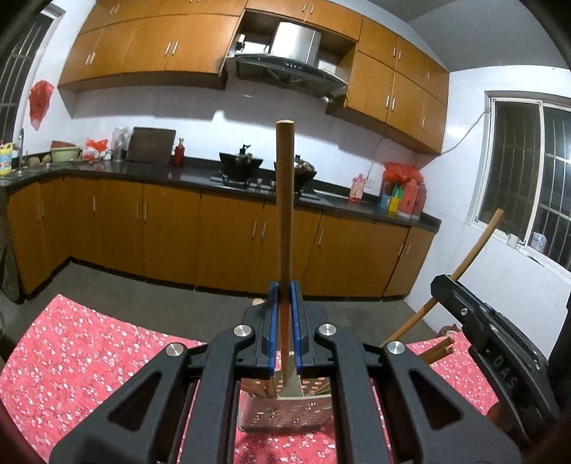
Seen from the camera, point (296, 305) lies at a depth of 0.1 m.
The estimated depth of point (302, 120) from the camera is 1.7 m.
Point (99, 288) has a depth from the camera of 1.1 m.
Looking through the camera, point (225, 224) is about 1.3 m away.
From the look of it, point (436, 192) is 1.7 m from the camera.
